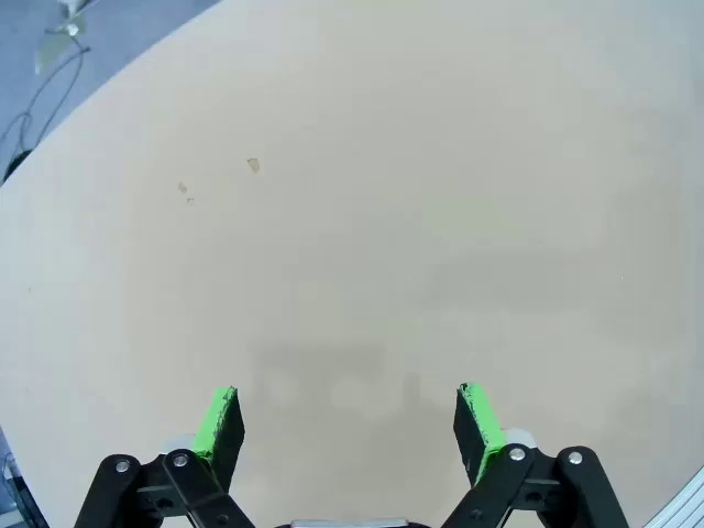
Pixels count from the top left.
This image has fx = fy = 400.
Input: What's the depth to the spot at pixel x=53, y=154, in centimeters? Digits only.
Output: 30.5
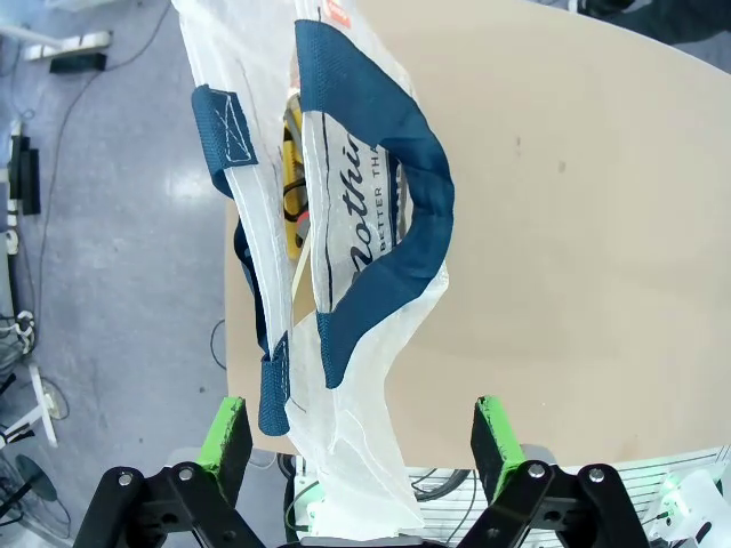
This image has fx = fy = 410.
Input: What's the depth to the spot at pixel x=700, y=175, in centimeters? Digits only.
Output: 39.9
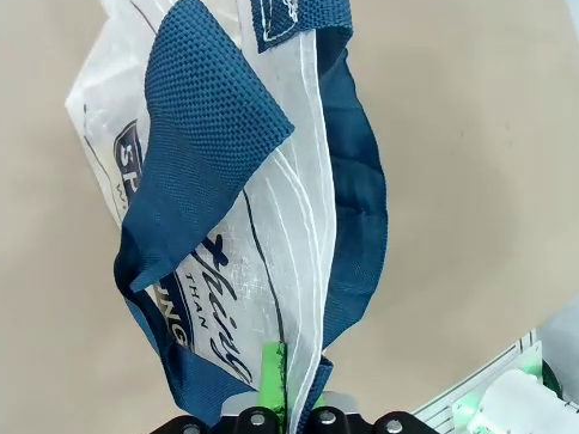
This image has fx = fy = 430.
Input: What's the depth to the spot at pixel x=231, y=310, in centimeters? Digits only.
Output: 15.6
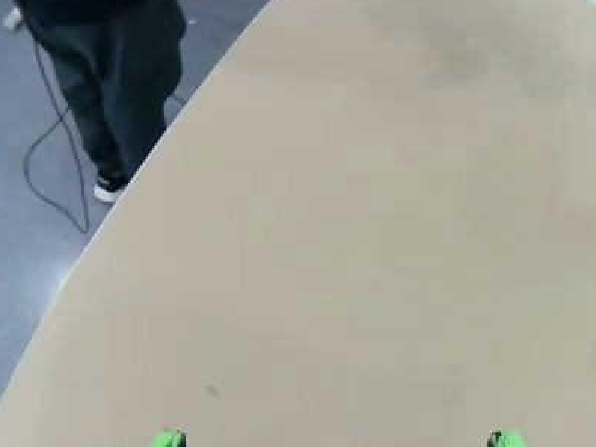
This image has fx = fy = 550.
Input: What's the depth to the spot at pixel x=14, y=308, in centimeters? Digits only.
Output: 127.1
